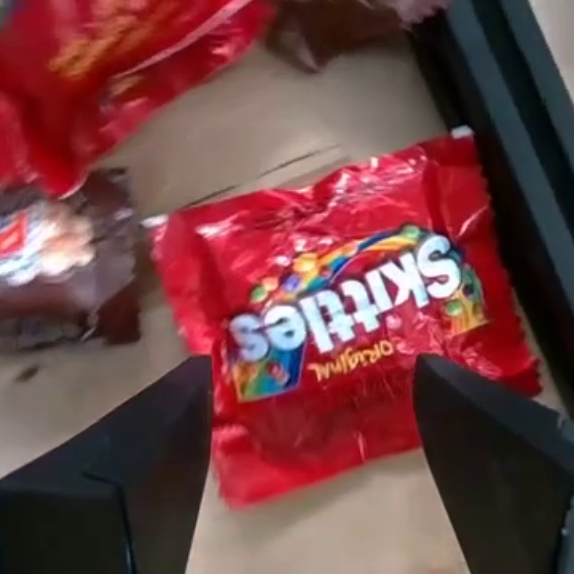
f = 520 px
- Would the gripper still be short of the red candy packet at (332, 278) after advancing 0.01 meters in the direction it points?
- Yes.
- From the fingertips, how would one move along the gripper's axes to arrive at the black frame rail at (483, 58)?
- Right: 0.037 meters, up: 0.063 meters and forward: 0.032 meters.
- Determine the lateral and vertical displacement of the end effector required to align it with the red candy packet at (332, 278) in the gripper's own frame.
- Right: 0.004 meters and up: 0.014 meters.
